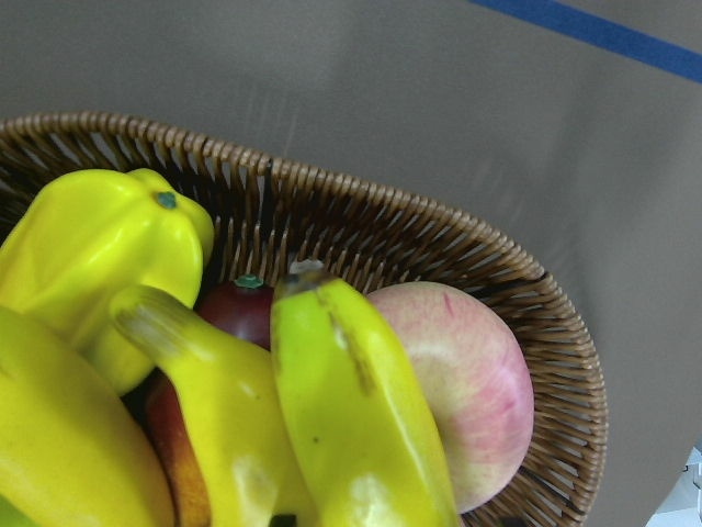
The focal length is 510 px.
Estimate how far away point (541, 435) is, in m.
0.228
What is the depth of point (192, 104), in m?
0.210
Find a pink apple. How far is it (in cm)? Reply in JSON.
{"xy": [464, 351], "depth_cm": 15.9}
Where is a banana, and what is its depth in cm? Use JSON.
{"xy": [362, 428], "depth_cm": 12.1}
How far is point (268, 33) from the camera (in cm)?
20.2
